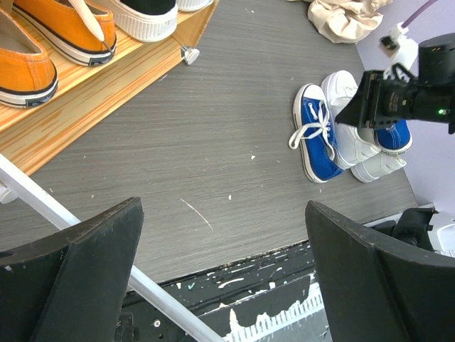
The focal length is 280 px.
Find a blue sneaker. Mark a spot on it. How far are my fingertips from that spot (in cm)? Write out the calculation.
Where the fingertips would meet: pixel (224, 204), depth ≈ 14.9 cm
Blue sneaker: pixel (315, 133), depth ≈ 63.1 cm
Ahead = object depth - fingertip depth = 63.1 - 14.9 = 48.2 cm
Right of the fingertips ≈ 20.0 cm
Down from the fingertips ≈ -10.5 cm
Straight-line distance = √(ahead² + right² + down²) = √(48.2² + 20.0² + (-10.5)²) = 53.2 cm
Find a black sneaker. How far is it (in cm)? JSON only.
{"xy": [149, 21], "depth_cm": 34.3}
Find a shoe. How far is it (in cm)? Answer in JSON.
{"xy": [29, 82], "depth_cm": 25.5}
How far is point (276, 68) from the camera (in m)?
0.706
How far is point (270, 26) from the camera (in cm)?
74.8
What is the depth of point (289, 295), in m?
0.521
